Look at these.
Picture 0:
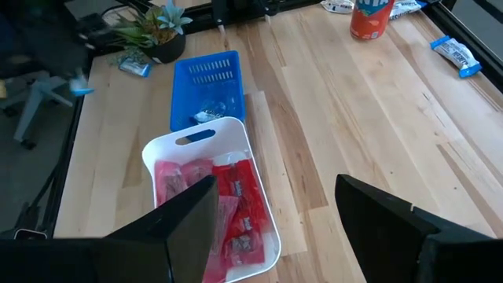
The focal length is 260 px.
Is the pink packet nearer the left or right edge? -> left
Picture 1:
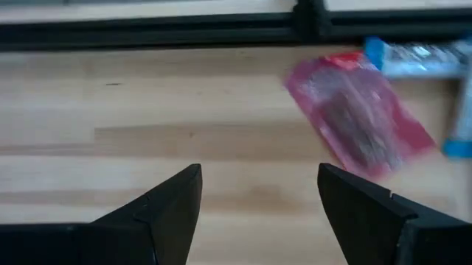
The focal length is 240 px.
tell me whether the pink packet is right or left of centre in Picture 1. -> right
